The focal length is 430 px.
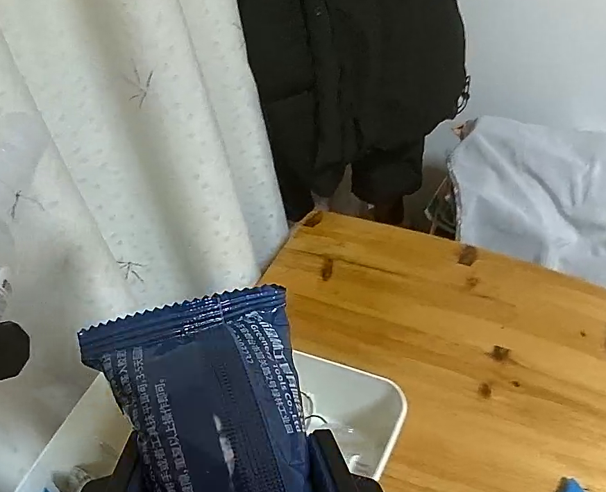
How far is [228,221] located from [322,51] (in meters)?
0.235

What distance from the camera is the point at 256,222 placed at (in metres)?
0.484

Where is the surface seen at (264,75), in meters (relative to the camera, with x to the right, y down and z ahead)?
(-0.039, -0.204, 0.477)

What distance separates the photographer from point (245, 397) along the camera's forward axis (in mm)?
97

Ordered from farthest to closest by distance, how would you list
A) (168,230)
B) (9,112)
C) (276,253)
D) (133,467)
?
(276,253) > (168,230) > (9,112) > (133,467)

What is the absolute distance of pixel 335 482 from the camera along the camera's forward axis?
0.085m

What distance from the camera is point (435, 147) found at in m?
0.780

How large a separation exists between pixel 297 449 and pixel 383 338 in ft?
1.090

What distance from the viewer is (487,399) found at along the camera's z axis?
34.9 cm

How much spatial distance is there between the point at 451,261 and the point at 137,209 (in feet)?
1.146

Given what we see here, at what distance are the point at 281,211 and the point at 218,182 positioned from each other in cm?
13.4

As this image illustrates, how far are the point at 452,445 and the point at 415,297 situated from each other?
17.0 centimetres

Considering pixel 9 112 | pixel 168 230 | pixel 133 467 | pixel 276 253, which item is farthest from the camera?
pixel 276 253

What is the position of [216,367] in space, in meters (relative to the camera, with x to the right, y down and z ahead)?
(-0.021, 0.030, 0.100)

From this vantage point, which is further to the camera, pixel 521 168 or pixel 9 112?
pixel 521 168

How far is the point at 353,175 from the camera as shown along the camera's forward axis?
2.256 ft

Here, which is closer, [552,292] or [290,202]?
[552,292]

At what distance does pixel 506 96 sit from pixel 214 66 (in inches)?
31.27

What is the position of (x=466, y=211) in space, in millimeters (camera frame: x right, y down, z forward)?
(272, -64, 671)

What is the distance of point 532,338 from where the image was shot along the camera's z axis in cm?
39.1

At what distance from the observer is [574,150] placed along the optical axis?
0.683m

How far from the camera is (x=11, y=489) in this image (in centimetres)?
26.8

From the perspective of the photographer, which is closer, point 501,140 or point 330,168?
point 330,168
